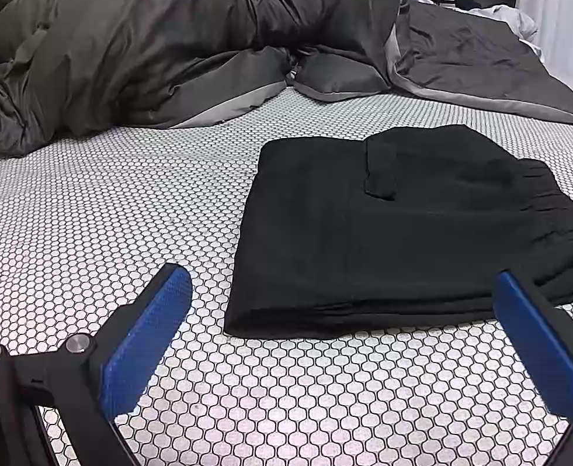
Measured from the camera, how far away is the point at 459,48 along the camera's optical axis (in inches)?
33.84

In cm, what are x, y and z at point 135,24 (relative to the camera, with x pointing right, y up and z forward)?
(-29.8, 36.3, 54.9)

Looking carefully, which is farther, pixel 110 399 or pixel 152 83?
pixel 152 83

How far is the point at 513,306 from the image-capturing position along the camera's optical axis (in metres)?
0.10

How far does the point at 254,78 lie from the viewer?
0.69 meters

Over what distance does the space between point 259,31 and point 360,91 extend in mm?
266

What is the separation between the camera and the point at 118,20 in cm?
52.7

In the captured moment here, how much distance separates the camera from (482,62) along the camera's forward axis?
2.800ft

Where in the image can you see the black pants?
(410, 228)

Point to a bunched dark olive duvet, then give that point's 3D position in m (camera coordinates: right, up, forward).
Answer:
[165,47], at (-0.237, 0.326, 0.580)

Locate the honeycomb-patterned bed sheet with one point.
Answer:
[89, 240]

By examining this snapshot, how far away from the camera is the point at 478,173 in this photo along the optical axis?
36.6cm

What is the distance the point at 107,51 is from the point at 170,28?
0.13m

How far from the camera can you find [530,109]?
679 mm

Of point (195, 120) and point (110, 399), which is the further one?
point (195, 120)

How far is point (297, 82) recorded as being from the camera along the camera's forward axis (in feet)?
2.48

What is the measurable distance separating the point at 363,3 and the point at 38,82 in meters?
0.75

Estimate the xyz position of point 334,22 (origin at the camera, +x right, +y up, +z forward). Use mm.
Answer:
(103, 502, 760)

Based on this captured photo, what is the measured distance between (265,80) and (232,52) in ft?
0.30
